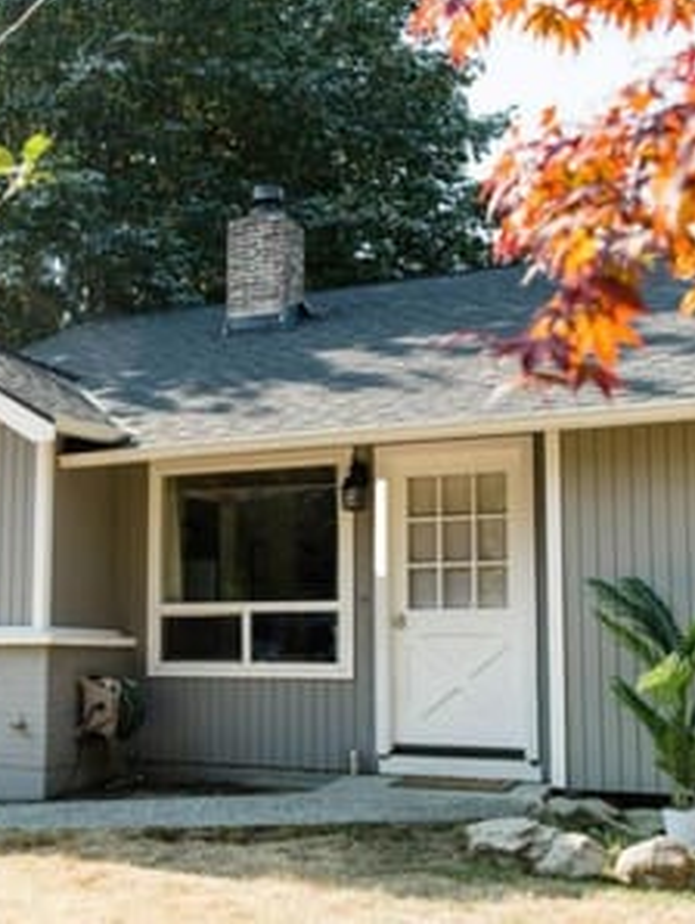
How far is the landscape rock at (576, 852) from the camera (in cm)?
600.0
